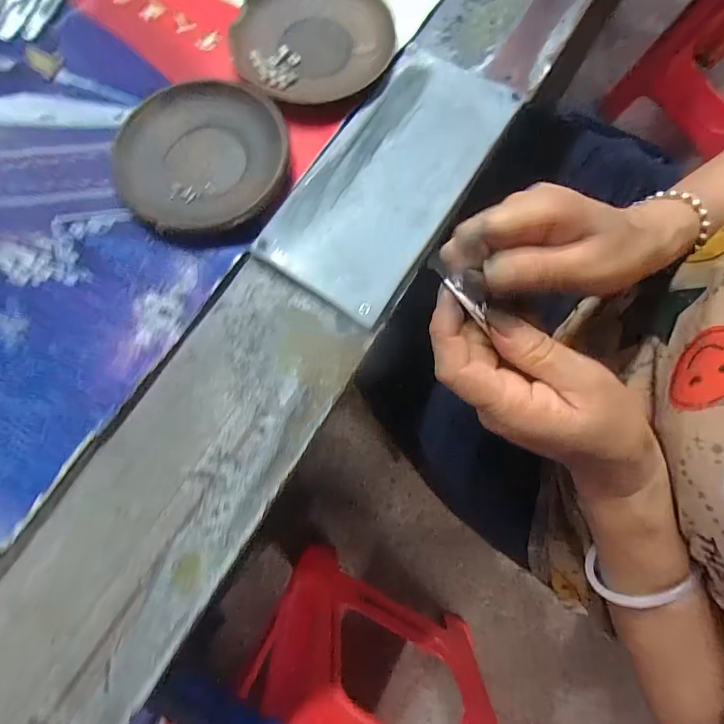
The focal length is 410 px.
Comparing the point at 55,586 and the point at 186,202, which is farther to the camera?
the point at 186,202

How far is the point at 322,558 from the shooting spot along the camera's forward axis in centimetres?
81.9

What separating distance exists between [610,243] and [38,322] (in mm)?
333

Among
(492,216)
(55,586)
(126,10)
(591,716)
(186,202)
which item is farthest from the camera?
(591,716)

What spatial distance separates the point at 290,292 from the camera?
0.260 m

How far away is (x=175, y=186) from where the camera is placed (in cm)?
27.2

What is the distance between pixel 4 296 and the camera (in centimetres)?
26.0

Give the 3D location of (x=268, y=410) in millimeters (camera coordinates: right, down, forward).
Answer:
(-56, 29, 246)

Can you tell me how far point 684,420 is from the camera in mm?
206

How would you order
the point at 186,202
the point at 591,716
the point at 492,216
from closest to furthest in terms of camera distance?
1. the point at 492,216
2. the point at 186,202
3. the point at 591,716

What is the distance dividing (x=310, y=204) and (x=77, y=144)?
0.176 metres

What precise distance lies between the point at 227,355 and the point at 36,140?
0.699ft

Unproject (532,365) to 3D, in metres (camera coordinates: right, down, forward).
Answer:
(0.086, 0.002, 0.206)

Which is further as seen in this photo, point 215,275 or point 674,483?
point 215,275

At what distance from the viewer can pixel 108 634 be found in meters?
0.219

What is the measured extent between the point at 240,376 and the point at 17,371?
0.136 metres

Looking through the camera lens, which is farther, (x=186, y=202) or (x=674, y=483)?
(x=186, y=202)

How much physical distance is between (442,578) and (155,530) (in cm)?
76.2

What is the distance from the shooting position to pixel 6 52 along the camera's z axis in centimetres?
30.4

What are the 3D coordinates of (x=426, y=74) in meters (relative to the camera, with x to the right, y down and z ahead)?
(0.046, -0.203, 0.289)

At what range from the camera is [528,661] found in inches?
32.40

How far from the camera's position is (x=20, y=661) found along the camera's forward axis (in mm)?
217

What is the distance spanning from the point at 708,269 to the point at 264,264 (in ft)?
0.846
